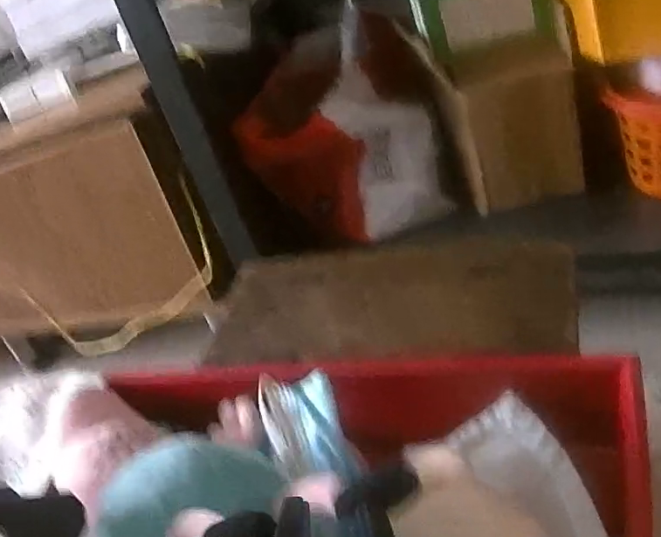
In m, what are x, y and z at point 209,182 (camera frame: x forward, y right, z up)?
(0.641, -0.120, 0.088)

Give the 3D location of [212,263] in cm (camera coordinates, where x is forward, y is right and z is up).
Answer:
(71.0, -12.9, 0.7)

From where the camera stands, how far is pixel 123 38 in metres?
0.69

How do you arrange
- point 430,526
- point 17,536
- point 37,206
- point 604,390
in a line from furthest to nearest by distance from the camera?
point 37,206
point 604,390
point 430,526
point 17,536

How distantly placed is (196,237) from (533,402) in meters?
0.49

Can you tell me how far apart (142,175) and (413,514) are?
1.759 ft

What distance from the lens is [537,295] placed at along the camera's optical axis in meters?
0.43

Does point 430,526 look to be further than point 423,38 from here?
No

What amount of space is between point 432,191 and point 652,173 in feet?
0.81

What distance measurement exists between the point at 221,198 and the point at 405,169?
0.649 ft

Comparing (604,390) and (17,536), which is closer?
(17,536)

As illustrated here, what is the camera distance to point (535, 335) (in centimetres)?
40.3

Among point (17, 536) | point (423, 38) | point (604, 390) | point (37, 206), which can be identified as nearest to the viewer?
point (17, 536)

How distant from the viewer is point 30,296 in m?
0.80

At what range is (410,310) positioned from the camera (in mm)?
454

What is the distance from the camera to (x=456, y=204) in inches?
28.95

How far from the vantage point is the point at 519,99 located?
0.63 m

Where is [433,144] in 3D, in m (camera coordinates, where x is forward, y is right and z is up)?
(0.696, 0.111, 0.136)

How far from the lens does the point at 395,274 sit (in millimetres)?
490

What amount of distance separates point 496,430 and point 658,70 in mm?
490

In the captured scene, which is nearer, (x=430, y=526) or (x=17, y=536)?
(x=17, y=536)

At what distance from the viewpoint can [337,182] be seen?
28.22 inches

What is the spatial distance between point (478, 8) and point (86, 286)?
553mm
